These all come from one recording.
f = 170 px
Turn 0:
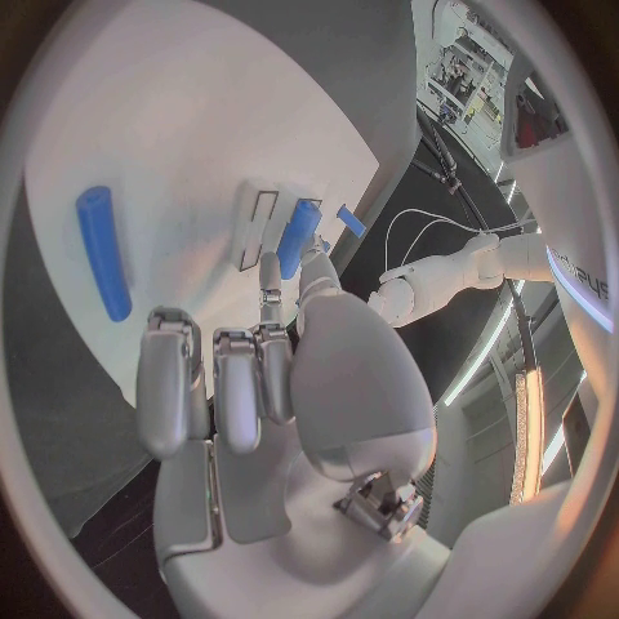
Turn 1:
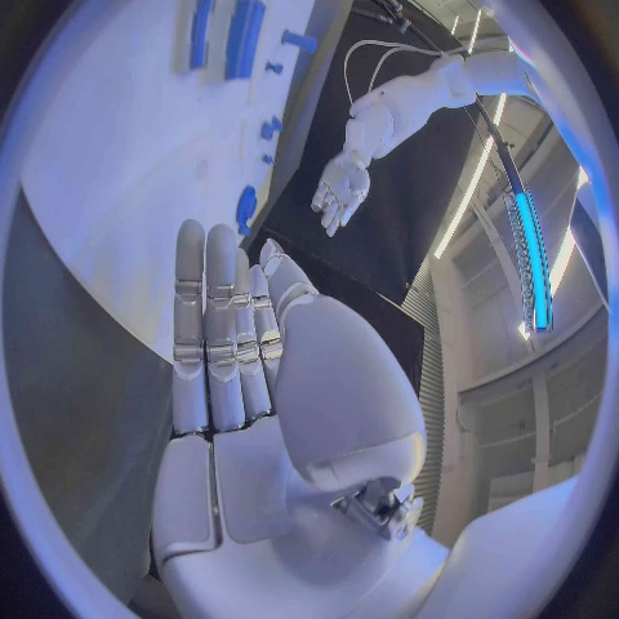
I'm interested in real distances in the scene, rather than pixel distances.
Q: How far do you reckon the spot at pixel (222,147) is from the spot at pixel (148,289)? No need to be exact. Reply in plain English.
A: About 151 mm, straight-line.
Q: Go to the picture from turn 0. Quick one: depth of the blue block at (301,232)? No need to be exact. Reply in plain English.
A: Roughly 137 mm.
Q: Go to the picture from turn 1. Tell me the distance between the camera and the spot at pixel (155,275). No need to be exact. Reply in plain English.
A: Maybe 128 mm.
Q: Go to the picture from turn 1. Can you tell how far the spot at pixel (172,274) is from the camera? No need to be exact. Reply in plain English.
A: Approximately 157 mm.
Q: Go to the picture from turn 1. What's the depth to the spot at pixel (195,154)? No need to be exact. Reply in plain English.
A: Roughly 121 mm.
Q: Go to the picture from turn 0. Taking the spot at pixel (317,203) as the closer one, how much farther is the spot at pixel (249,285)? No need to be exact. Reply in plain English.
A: Estimated 33 mm.
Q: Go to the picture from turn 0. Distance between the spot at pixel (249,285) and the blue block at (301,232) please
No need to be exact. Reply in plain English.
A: roughly 75 mm
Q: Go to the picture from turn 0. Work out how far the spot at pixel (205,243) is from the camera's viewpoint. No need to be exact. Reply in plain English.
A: Roughly 98 mm from the viewpoint.
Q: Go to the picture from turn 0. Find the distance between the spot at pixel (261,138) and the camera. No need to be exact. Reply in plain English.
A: Estimated at 81 mm.
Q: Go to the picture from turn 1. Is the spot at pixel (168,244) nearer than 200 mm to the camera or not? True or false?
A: True.
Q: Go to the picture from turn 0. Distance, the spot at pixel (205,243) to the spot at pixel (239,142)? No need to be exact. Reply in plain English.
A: Close to 54 mm.
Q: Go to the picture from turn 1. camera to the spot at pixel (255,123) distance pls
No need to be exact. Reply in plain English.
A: That's 196 mm.
